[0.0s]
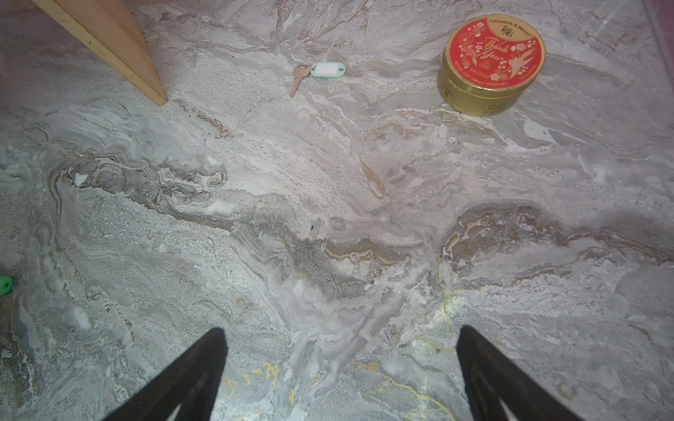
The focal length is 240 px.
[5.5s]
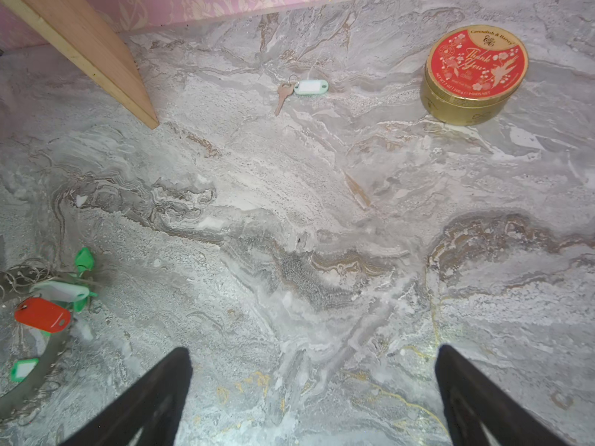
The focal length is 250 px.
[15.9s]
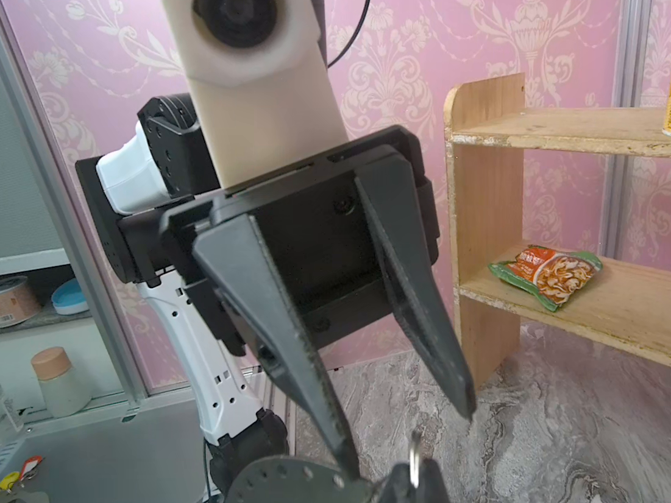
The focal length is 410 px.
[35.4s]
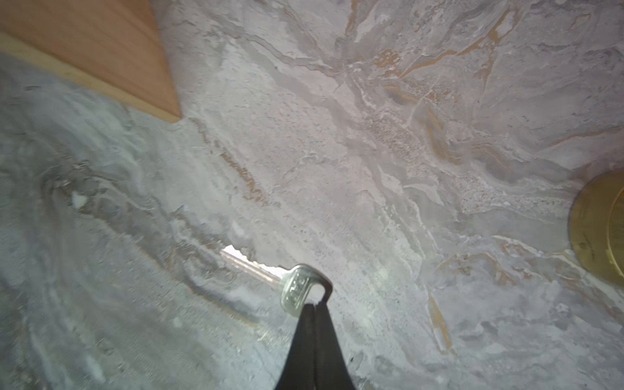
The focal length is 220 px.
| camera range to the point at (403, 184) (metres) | 0.209 |
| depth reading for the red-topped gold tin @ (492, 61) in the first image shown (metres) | 0.251 |
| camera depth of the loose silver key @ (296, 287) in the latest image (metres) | 0.102 |
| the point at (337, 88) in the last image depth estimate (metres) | 0.220 |
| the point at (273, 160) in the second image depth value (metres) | 0.330 |
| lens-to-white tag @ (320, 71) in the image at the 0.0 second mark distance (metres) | 0.323 |
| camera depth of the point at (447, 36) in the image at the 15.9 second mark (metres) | 0.693 |
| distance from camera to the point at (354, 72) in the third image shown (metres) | 0.710 |
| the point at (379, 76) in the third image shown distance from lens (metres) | 0.713 |
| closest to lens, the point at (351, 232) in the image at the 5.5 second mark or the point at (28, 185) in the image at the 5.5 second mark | point at (351, 232) in the image at the 5.5 second mark |
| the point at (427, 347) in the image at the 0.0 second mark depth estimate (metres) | 0.221 |
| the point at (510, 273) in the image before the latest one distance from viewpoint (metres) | 0.564 |
